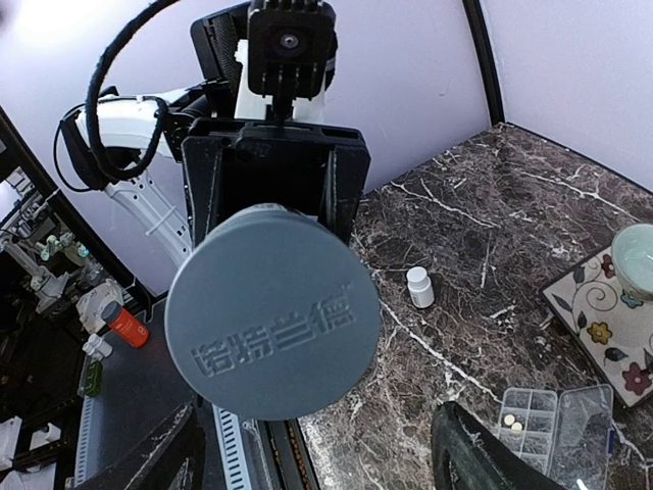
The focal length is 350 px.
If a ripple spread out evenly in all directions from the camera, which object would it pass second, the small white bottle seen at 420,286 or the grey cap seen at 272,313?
the small white bottle
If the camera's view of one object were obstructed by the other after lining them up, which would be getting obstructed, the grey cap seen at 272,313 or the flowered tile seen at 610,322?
the flowered tile
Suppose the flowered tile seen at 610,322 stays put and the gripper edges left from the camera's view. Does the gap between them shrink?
no
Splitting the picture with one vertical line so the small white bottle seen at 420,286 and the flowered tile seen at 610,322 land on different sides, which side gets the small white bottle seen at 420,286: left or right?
left
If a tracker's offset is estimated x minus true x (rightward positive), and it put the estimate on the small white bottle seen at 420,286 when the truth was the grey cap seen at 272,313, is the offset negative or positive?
positive
